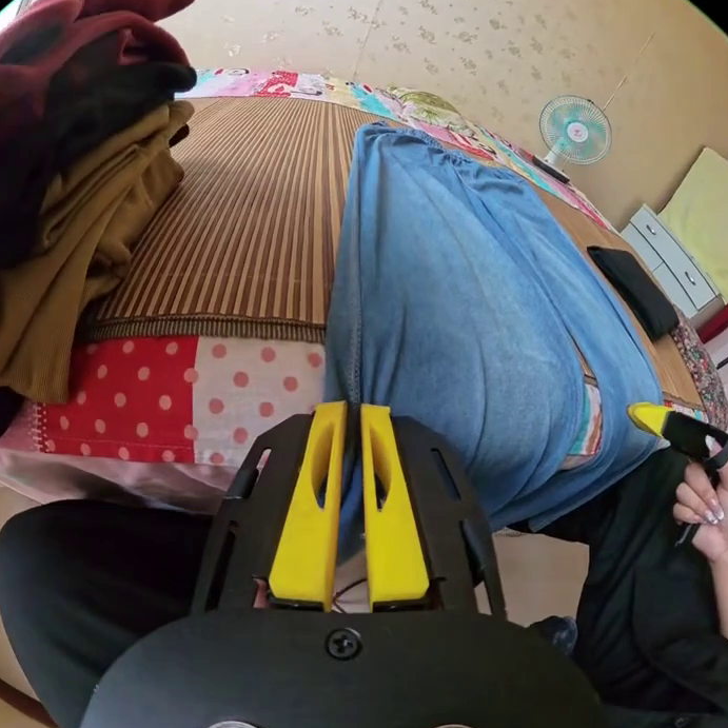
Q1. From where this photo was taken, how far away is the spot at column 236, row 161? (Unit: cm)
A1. It's 30.3 cm away.

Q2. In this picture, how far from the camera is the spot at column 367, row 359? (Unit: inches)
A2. Roughly 7.1 in.

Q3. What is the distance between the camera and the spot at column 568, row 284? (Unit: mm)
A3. Depth: 376 mm.

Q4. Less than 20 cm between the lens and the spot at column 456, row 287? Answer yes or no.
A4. no

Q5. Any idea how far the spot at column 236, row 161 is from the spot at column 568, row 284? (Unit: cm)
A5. Straight line: 47.4 cm.

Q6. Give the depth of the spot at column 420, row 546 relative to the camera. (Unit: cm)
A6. 6.5 cm or so.

